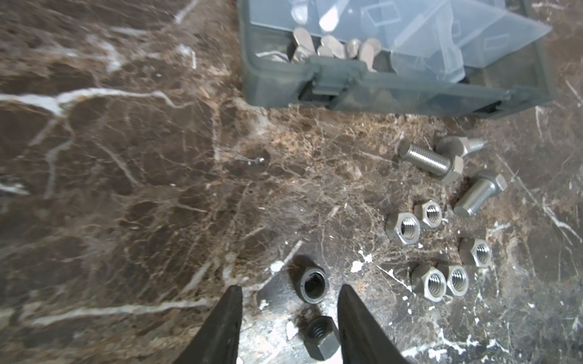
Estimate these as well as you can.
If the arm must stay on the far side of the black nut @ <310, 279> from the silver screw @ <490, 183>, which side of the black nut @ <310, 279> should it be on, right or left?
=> left
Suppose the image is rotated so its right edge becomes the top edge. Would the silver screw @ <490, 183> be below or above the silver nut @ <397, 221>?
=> above
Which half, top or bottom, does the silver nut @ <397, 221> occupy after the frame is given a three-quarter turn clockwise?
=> top
